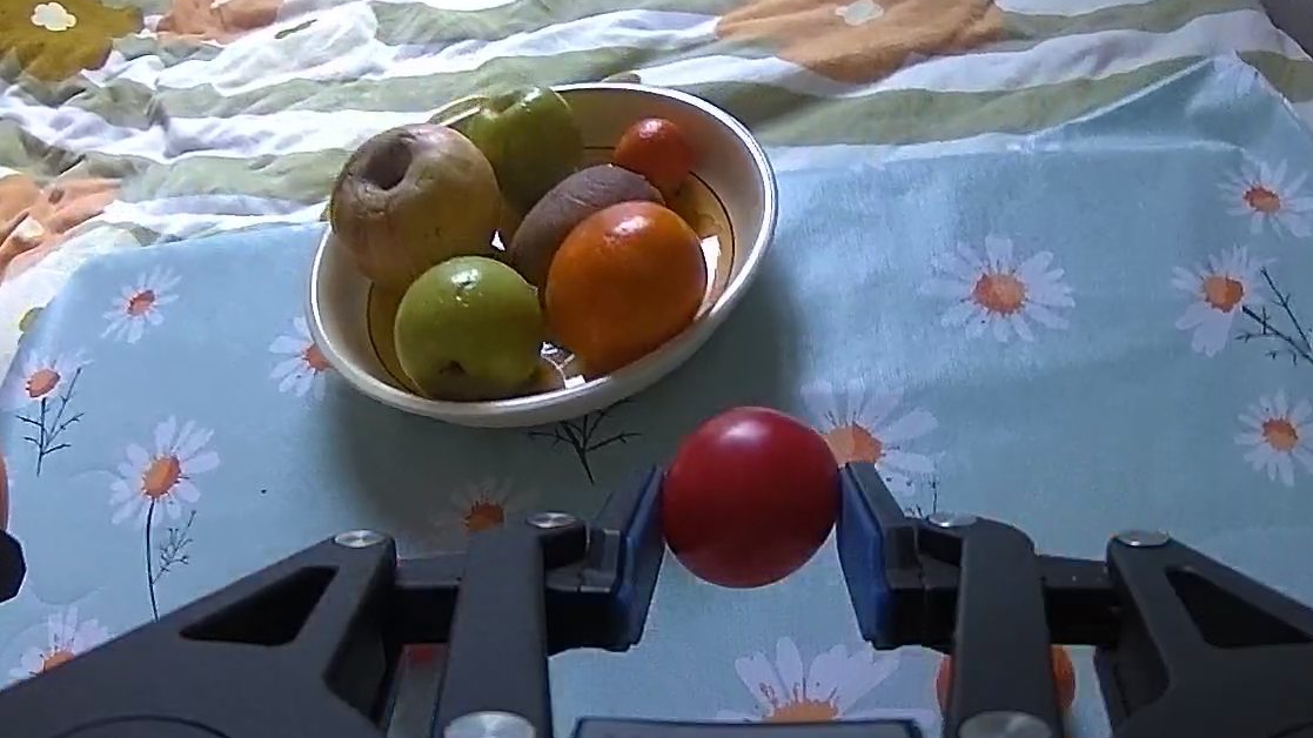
Operator: In a depth visualization where nearer surfaces are drawn brighter, which would appear brighter, the red tomato @ <749, 487> or the orange @ <625, 280>?
Robot: the red tomato
Operator: If a gripper is opened to exactly fit the red tomato @ <749, 487> and then used on the orange @ <625, 280>, would the opening be too wide or too narrow?
Robot: too narrow
Operator: Suppose the red tomato @ <749, 487> and the orange @ <625, 280> were aligned directly in front of the lens, one behind the other. Which would hide the other, the orange @ <625, 280> or the red tomato @ <749, 487>?
Robot: the red tomato
Operator: Compared with the orange @ <625, 280>, is the red tomato @ <749, 487> the object that calls for a narrower grip from the robot hand?
Robot: yes
